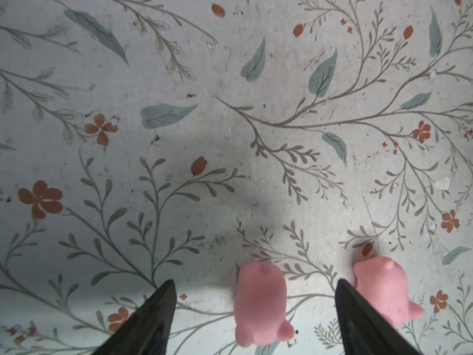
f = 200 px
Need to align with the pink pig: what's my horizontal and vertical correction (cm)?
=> 0.4 cm right and 1.9 cm down
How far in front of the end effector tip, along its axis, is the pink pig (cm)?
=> 0.7 cm
